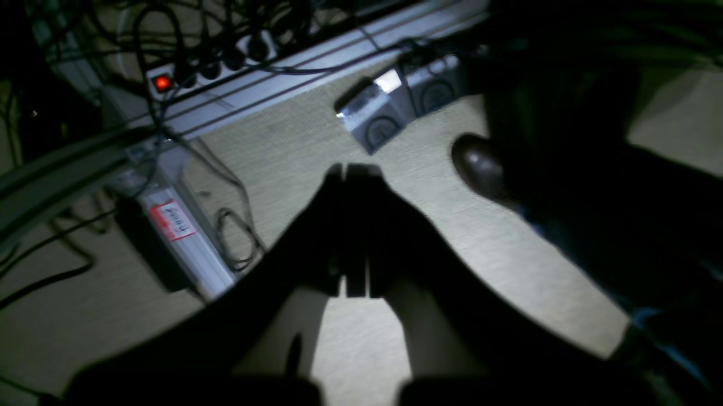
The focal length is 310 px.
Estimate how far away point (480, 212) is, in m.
0.75
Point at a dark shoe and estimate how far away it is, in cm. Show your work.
Pixel: (477, 165)
Edge pixels: (466, 184), (503, 169)
Size in pixels = √((503 - 466)² + (184 - 169)²) = 40 px
Physical size ≈ 7.8 cm
Distance from the camera = focal length × physical size / size in pixels = 310 × 7.8 / 40 = 60.5 cm
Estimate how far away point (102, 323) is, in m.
0.72
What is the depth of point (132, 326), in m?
0.73
